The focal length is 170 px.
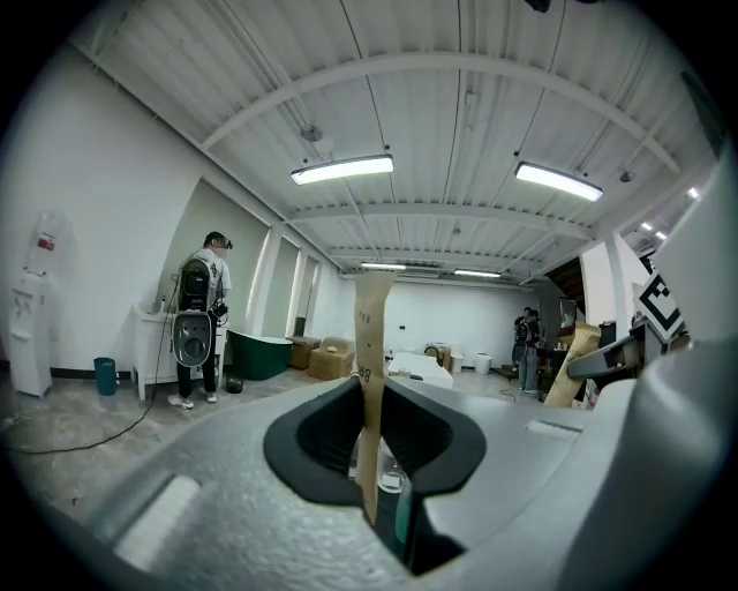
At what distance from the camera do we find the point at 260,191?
7.537 feet

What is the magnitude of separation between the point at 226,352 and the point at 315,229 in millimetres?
2993

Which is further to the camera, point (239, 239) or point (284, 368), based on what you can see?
point (284, 368)

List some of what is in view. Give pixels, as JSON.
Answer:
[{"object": "wrapped toothbrush", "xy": [371, 334]}]

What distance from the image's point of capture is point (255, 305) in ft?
9.241

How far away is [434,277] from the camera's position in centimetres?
480.5

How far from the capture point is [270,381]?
2256 millimetres

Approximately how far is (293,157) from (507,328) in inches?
249.01

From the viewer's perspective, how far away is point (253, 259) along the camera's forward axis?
2.822 metres

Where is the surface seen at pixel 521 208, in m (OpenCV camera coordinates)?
(2.353, -1.287, 1.996)

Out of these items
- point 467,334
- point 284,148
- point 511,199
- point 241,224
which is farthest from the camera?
point 467,334

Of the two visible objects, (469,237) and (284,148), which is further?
(469,237)

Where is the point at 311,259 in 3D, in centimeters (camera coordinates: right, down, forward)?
(-153.3, -91.5, 462.1)

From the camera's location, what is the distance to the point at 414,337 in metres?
4.849

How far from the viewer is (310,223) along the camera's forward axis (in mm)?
3508

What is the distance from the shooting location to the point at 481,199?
6.857 ft

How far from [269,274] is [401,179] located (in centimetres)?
276.5

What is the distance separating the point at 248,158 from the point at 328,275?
145.10 inches
